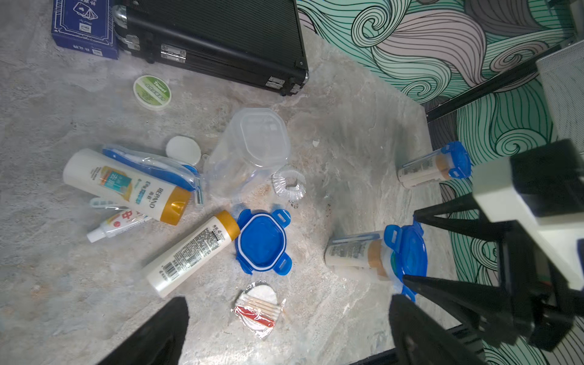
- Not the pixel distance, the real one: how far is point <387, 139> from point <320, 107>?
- 10.0 inches
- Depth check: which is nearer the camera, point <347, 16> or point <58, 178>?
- Point <58, 178>
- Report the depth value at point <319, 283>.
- 14.7 inches
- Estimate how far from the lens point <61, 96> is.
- 9.6 inches
